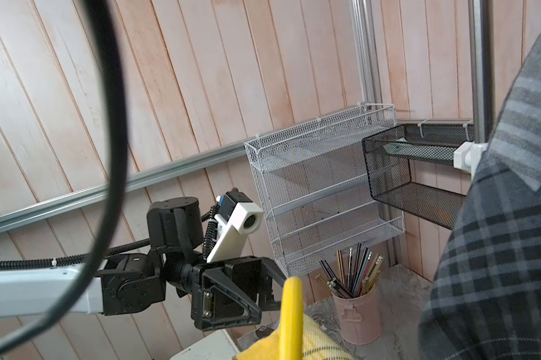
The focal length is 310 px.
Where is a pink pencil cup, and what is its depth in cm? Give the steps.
Pixel: (358, 312)
Edges: (338, 322), (379, 313)
Apparent span = sqrt((379 - 338)^2 + (322 - 313)^2) = 42 px
True span: about 9.1 cm
Distance from the camera = focal length * true span / apparent span = 310 * 9.1 / 42 = 67.2 cm
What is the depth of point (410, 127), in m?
0.69
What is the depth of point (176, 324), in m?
0.84
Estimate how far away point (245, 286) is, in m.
0.38
